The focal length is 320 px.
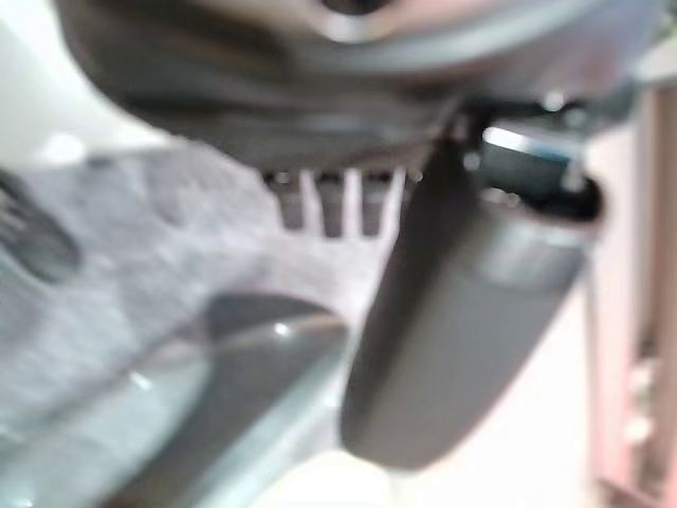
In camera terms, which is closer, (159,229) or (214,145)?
(214,145)

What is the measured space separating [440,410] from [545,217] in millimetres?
55

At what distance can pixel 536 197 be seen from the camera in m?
0.05

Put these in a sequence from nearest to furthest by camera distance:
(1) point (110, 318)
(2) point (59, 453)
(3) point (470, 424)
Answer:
(3) point (470, 424)
(2) point (59, 453)
(1) point (110, 318)

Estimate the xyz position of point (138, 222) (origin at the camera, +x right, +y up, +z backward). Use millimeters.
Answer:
(-336, 70, -502)

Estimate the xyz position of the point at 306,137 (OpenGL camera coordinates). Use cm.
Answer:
(-0.9, 2.5, -6.2)

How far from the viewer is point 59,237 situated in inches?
17.84

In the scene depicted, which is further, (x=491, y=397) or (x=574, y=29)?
(x=491, y=397)

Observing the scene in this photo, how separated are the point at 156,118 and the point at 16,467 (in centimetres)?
31.3

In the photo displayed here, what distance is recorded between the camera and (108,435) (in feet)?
0.83

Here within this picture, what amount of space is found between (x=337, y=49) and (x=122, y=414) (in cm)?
32.8

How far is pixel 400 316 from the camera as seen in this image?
0.238 feet

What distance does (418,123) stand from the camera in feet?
0.18

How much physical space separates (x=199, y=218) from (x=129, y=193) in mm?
102

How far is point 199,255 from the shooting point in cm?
55.3

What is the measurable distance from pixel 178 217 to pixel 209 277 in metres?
0.11

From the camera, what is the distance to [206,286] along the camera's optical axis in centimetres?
56.8

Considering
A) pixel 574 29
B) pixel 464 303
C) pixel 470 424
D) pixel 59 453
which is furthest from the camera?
pixel 59 453

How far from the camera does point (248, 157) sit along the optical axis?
0.243 ft

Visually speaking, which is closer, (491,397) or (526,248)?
(526,248)

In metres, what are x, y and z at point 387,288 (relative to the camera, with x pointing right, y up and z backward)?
(0.008, -0.005, -0.076)

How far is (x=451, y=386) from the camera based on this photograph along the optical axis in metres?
0.08

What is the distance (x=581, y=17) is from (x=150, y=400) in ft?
1.12
